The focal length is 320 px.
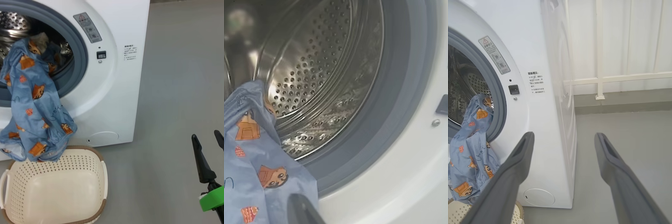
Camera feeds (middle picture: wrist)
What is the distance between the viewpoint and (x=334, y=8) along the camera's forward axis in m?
0.69

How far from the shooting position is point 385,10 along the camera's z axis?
38.4 cm

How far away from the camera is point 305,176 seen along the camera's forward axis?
0.38 meters

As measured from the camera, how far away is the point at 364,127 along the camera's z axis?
0.41 meters

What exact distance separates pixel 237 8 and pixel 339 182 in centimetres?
39.5

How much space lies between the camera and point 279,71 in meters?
0.69

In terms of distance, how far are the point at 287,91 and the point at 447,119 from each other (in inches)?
15.25

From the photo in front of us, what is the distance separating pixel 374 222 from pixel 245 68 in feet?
1.31

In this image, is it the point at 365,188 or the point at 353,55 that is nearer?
the point at 365,188

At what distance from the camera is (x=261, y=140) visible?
441mm

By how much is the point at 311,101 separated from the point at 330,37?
136mm

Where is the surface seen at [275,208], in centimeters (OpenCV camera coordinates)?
(-6.6, 11.0, 35.3)

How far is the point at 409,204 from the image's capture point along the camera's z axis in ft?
1.39

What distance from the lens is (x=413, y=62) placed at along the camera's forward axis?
0.36 m

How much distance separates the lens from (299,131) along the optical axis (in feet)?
2.30

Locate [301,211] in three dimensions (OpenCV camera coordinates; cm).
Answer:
(-0.9, 2.9, 9.0)

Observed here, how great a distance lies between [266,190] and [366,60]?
1.344 feet

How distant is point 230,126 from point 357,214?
208 mm

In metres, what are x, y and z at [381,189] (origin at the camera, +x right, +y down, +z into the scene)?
(0.057, 0.098, 0.422)

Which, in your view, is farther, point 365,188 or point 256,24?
point 256,24
